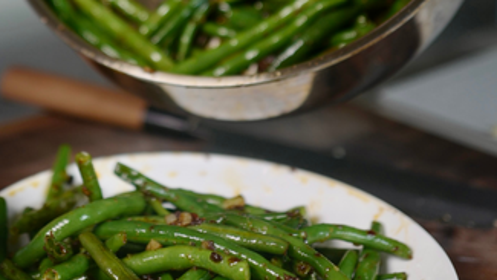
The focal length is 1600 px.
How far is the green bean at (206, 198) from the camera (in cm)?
71.8
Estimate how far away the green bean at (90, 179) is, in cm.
70.6
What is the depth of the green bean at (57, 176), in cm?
74.2
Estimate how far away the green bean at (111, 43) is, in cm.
79.9
